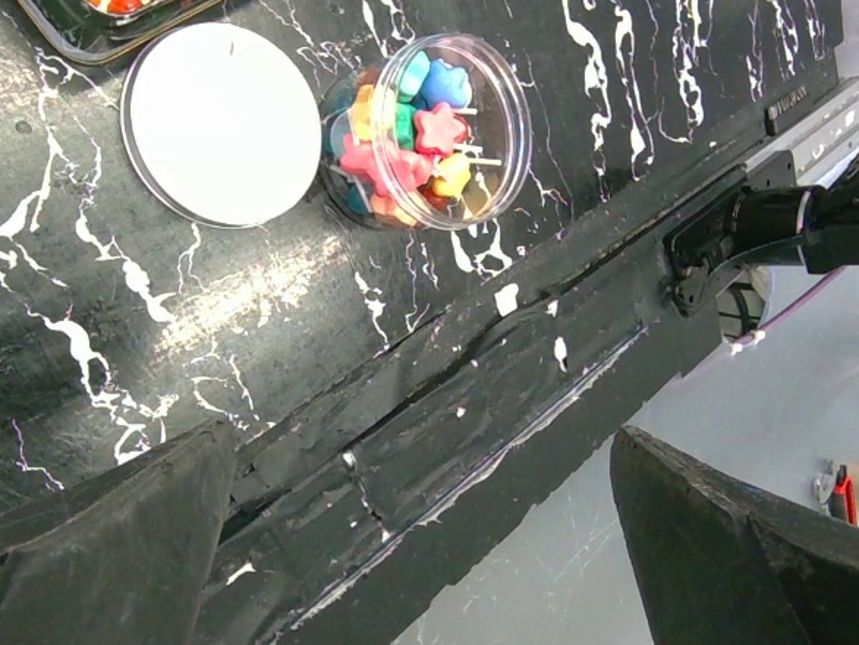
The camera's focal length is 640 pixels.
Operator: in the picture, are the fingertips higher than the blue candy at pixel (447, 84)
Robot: No.
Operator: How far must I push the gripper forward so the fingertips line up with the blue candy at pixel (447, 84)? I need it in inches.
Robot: Still 7.7 inches.
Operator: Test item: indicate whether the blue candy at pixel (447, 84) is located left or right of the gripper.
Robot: Right, I think.
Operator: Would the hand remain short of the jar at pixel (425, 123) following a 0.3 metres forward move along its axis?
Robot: no
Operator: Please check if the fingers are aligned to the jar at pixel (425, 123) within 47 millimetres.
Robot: yes
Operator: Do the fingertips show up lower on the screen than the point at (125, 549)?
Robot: No.
